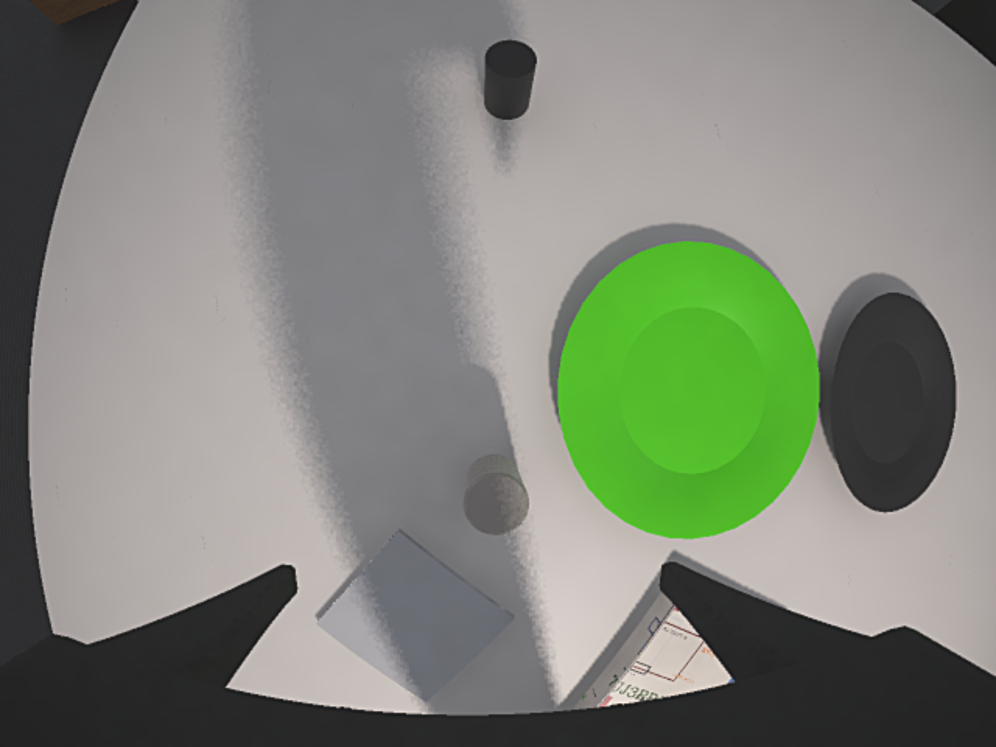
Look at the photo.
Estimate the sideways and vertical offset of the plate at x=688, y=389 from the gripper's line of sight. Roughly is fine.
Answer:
right: 14 cm, up: 5 cm
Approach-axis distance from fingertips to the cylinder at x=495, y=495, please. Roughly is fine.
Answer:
12 cm
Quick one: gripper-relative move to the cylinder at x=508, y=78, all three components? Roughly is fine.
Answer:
right: 2 cm, up: 24 cm, forward: 13 cm
